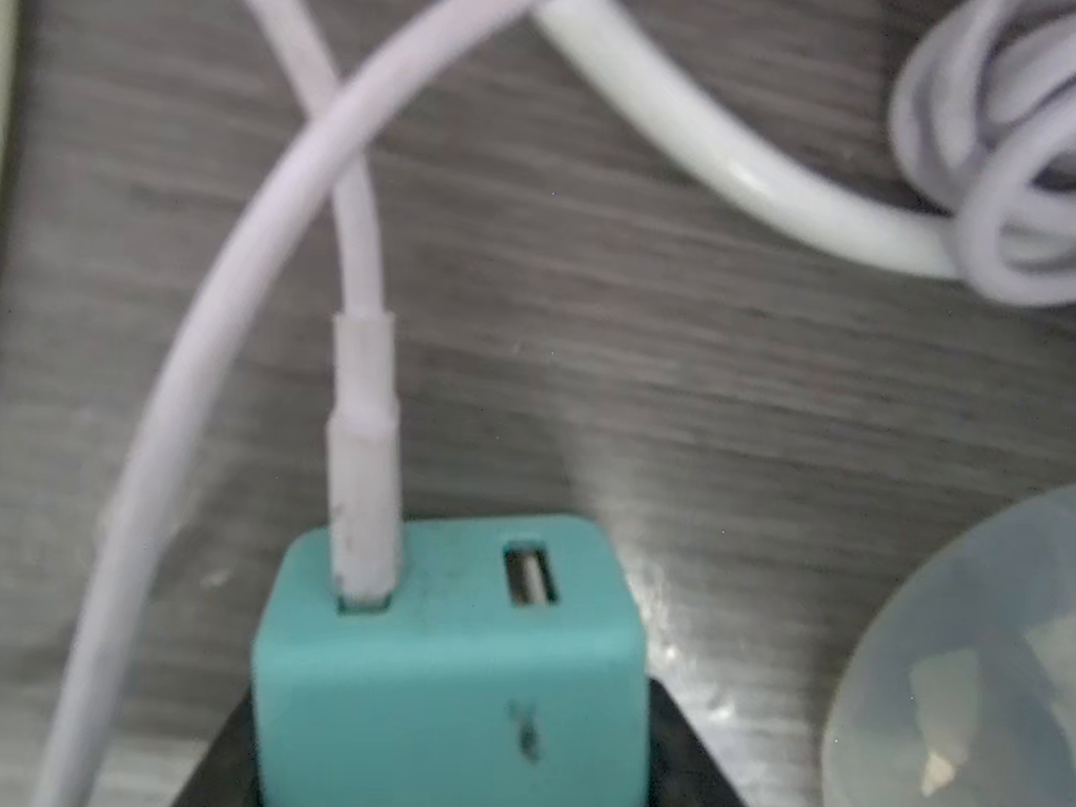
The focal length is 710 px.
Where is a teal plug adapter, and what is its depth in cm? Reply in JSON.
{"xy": [396, 682], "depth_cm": 6.8}
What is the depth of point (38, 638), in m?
0.086
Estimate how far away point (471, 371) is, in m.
0.084
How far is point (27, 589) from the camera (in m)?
0.085
